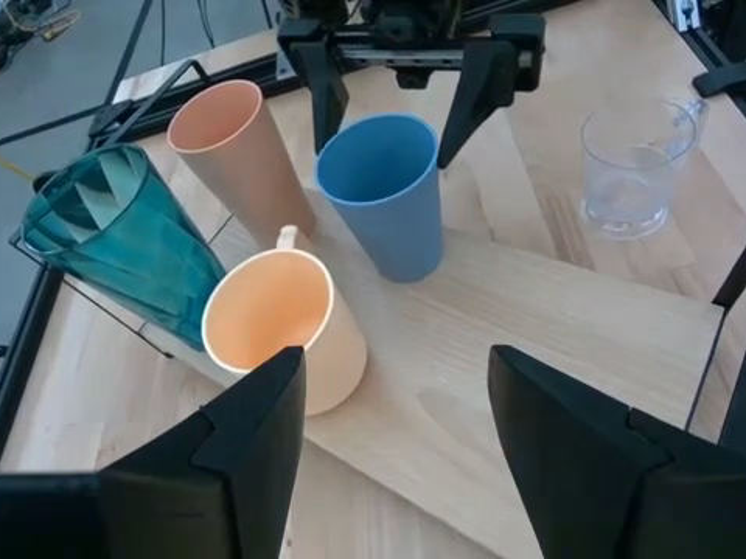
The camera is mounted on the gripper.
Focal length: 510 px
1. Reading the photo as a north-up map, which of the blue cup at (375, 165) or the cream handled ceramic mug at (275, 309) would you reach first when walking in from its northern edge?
The blue cup
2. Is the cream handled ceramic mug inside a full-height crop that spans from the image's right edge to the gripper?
No
